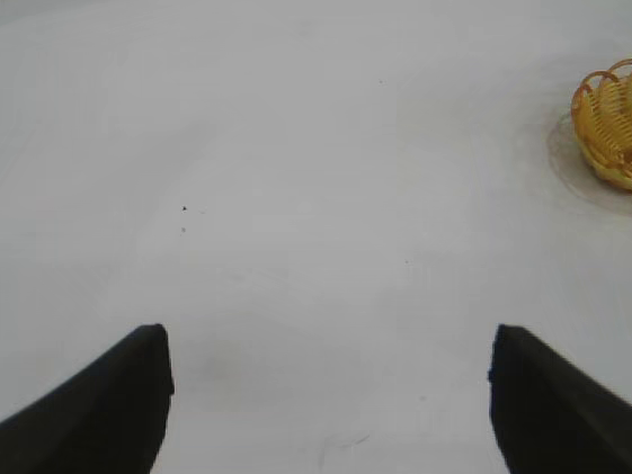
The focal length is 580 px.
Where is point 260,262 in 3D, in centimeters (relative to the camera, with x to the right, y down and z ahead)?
(-3.8, 1.8, 40.1)

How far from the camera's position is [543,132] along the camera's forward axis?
470 millimetres

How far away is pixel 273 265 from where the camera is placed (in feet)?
1.312

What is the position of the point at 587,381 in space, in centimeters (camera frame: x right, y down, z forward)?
(4.4, 2.3, 9.4)

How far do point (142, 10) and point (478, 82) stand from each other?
1.055ft

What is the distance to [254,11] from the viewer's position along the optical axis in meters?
0.561

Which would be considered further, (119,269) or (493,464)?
(119,269)

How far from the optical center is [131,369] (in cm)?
10.1

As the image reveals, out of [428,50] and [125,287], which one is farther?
[428,50]

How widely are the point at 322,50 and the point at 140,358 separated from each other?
46.5 cm

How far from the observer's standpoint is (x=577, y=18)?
21.81 inches

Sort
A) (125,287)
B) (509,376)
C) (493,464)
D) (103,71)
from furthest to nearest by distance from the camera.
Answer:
1. (103,71)
2. (125,287)
3. (493,464)
4. (509,376)

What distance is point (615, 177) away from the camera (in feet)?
1.332

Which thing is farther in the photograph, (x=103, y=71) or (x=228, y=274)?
(x=103, y=71)

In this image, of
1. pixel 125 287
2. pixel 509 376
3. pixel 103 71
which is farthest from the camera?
pixel 103 71

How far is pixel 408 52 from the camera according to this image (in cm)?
52.7

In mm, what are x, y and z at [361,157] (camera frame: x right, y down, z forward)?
(35, -63, 455)

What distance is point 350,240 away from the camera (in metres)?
0.411

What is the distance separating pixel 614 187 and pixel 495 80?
0.456 feet

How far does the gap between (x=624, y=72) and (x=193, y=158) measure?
1.231ft

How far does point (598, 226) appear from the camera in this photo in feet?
1.366

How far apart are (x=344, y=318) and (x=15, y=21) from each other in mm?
428

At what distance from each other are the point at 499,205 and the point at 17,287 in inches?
13.34
